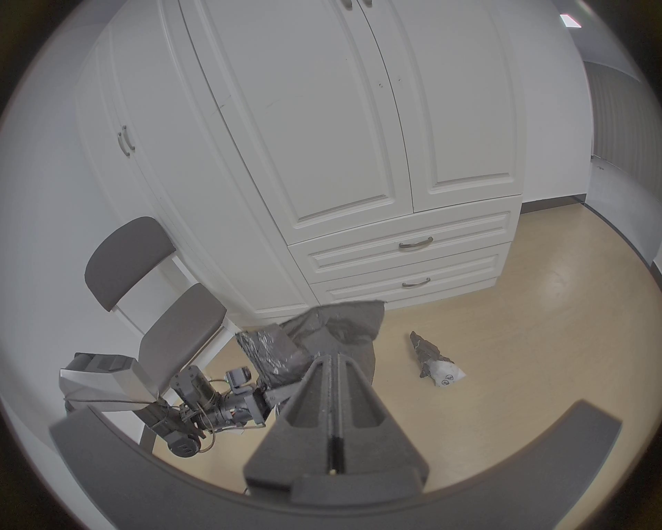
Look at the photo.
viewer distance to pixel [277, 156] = 39.4 centimeters.
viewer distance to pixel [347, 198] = 46.0 centimeters.
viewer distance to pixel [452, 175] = 38.8 centimeters.
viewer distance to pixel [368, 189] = 44.1 centimeters.
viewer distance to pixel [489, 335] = 51.3 centimeters.
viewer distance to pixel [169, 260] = 64.3 centimeters.
